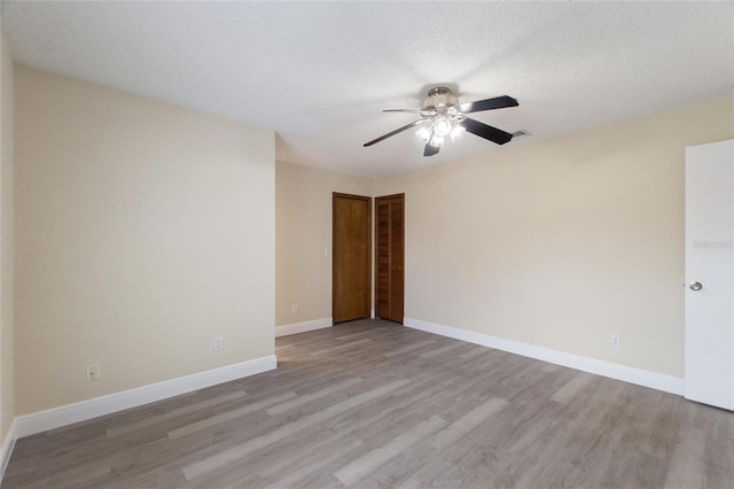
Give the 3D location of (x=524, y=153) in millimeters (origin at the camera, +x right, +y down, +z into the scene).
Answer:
(1861, -1076, 3621)

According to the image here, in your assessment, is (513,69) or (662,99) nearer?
(513,69)

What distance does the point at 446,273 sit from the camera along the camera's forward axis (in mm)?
4461

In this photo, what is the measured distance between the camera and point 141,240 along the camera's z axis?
2.48 m

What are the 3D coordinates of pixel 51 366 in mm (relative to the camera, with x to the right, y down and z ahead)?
(-2205, 852, 2141)

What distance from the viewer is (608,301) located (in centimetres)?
304

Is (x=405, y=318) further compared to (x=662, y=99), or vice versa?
(x=405, y=318)

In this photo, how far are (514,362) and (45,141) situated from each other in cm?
456

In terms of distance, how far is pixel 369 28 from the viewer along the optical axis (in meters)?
1.68

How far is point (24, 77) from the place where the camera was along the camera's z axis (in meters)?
2.06

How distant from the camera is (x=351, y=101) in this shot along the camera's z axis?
2535 millimetres

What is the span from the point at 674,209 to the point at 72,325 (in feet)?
16.1

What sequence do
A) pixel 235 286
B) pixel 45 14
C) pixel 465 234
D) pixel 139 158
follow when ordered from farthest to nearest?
pixel 465 234
pixel 235 286
pixel 139 158
pixel 45 14

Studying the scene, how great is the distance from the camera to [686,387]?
2555 mm

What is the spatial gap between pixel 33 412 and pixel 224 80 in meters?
2.64

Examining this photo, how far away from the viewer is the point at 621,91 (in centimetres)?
236

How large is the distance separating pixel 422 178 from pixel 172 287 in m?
3.59

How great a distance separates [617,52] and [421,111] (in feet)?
4.00

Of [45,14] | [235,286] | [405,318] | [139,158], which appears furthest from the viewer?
[405,318]

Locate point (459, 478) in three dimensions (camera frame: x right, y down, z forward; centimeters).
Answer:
(51, 130, 171)

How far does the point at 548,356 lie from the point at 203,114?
14.2 ft

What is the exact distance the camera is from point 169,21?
1641 mm
